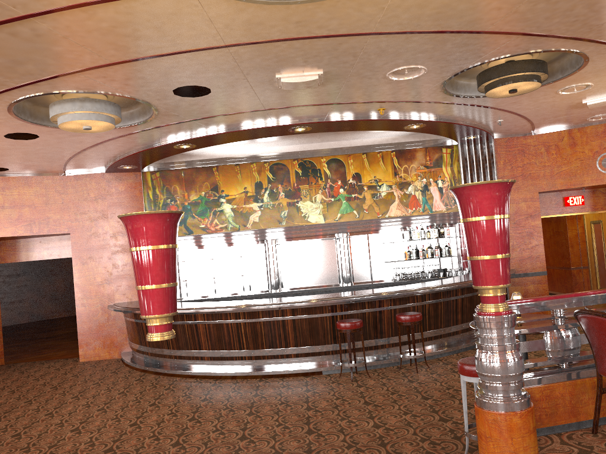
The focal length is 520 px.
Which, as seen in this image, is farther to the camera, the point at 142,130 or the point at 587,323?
the point at 142,130

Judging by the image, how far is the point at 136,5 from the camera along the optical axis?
12.5ft

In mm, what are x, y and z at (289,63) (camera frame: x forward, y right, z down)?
(5257, -139, -1712)

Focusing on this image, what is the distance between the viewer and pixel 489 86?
6.27 m

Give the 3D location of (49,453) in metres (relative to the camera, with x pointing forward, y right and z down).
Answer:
(5.02, -2.43, 2.10)

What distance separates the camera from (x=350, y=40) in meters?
4.81

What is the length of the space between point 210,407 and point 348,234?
511 centimetres

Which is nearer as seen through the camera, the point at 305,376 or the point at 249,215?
the point at 305,376

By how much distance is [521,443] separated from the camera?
2.94m

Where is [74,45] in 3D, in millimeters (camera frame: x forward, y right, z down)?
(4393, -1915, -1584)

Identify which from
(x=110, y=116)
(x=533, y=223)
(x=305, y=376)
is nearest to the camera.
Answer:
(x=110, y=116)

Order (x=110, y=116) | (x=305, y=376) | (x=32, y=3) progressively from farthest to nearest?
1. (x=305, y=376)
2. (x=110, y=116)
3. (x=32, y=3)

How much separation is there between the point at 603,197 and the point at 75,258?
10448 millimetres

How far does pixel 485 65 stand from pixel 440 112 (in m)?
1.40

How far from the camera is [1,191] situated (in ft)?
31.3

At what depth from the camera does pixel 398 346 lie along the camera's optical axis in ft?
25.0

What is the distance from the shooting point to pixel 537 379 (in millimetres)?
3409

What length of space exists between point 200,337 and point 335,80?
4.21m

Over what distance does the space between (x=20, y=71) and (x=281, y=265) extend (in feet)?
21.1

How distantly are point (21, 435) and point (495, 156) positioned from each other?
8.87 meters

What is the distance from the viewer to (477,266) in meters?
3.06

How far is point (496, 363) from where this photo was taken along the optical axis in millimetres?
2993

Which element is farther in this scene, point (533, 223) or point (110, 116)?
point (533, 223)
